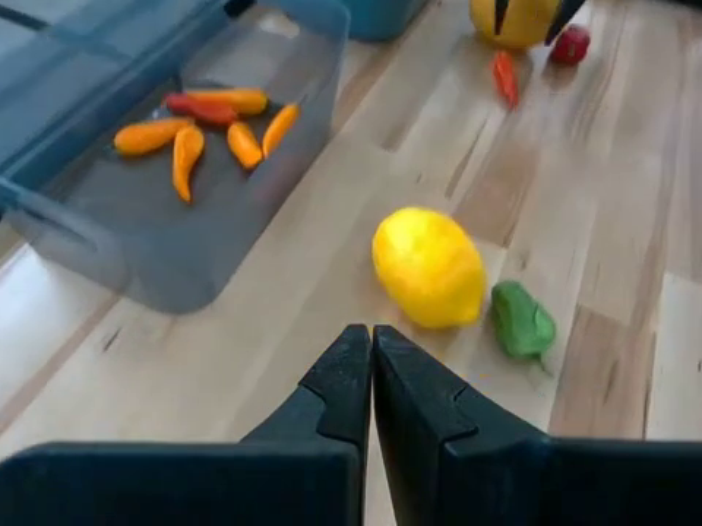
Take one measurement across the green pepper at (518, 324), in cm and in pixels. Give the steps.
Actual span ~ 2.9 cm
Opposite edges: (499, 344), (540, 302)
Span in the image = sqrt((540 - 499)**2 + (344 - 302)**2) = 59 px
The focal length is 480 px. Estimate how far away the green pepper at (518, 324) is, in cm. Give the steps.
Distance from the camera = focal length * actual span / span in the image = 480 * 2.9 / 59 = 23.6 cm
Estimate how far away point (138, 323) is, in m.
0.243
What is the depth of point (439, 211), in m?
0.296
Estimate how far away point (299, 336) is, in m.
0.244
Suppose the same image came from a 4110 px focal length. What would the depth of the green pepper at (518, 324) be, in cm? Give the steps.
Distance from the camera = focal length * actual span / span in the image = 4110 * 2.9 / 59 = 202.0 cm
